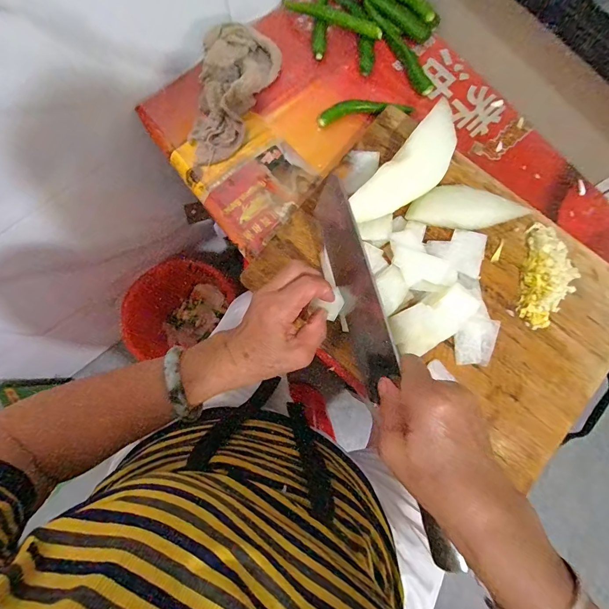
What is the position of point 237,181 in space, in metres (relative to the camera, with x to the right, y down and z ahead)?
(-0.087, -0.159, 0.453)

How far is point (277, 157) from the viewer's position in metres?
0.457

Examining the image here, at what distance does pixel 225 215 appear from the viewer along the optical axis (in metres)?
0.448

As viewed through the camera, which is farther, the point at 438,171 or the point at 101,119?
the point at 101,119

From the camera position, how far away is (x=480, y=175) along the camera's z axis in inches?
16.82

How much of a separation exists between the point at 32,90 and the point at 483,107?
1.805 feet

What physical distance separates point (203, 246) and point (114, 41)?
1.806ft

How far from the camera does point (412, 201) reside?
409 mm

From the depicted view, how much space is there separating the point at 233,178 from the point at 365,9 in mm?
288

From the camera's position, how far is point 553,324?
40.4 cm

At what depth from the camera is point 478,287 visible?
0.404m

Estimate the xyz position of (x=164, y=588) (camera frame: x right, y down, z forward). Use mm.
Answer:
(-76, 153, 189)

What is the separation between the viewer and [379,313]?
0.388 m

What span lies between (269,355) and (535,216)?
1.192 ft

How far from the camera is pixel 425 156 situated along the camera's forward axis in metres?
0.389

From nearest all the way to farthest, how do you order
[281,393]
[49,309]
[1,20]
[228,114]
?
[1,20]
[228,114]
[281,393]
[49,309]

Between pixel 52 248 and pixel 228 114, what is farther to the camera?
pixel 52 248

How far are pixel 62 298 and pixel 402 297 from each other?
0.707 metres

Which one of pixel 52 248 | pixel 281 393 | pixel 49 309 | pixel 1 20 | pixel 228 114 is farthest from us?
pixel 49 309

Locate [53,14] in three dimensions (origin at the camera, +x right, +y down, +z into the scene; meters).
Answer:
(-0.252, -0.292, 0.352)

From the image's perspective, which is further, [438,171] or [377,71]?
[377,71]

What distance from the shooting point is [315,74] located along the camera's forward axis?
47.5cm

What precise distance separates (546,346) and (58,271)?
0.786m
